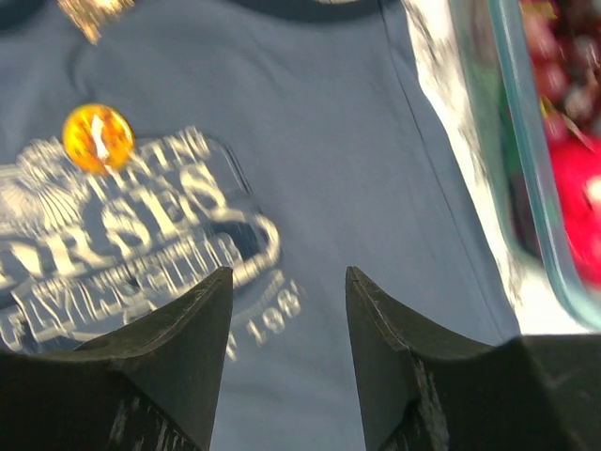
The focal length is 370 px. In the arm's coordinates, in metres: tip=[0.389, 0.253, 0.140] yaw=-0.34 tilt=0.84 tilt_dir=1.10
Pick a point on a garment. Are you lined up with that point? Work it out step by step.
Garment: pixel (293, 163)
Spot straight below the gripper: (270, 248)
Error right in the picture: about 0.017 m
Error up in the picture: about 0.060 m
Picture right, in the arm's axes = (cos(yaw), sin(yaw)) = (cos(-0.34), sin(-0.34)) = (0.943, -0.333)
Picture up, in the arm's axes = (-sin(yaw), cos(yaw)) = (0.333, 0.943)
Move = error right * picture right + error up * picture up = 0.017 * (0.943, -0.333) + 0.060 * (0.333, 0.943) = (0.036, 0.051) m
Goal = tip + move = (0.389, 0.253) + (0.036, 0.051) = (0.425, 0.304) m
Distance to move = sqrt(0.036^2 + 0.051^2) = 0.062 m
Lined up (within 0.02 m)? 0.062 >= 0.02, so no
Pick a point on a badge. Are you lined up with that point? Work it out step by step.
Badge: pixel (97, 133)
Spot straight below the gripper: (270, 248)
Error right in the picture: about -0.114 m
Error up in the picture: about 0.080 m
Picture right, in the arm's axes = (cos(yaw), sin(yaw)) = (cos(-0.34), sin(-0.34)) = (0.943, -0.333)
Picture up, in the arm's axes = (-sin(yaw), cos(yaw)) = (0.333, 0.943)
Move = error right * picture right + error up * picture up = -0.114 * (0.943, -0.333) + 0.080 * (0.333, 0.943) = (-0.081, 0.113) m
Goal = tip + move = (0.389, 0.253) + (-0.081, 0.113) = (0.308, 0.366) m
Distance to move = sqrt((-0.081)^2 + 0.113^2) = 0.139 m
Lined up (within 0.02 m)? 0.139 >= 0.02, so no
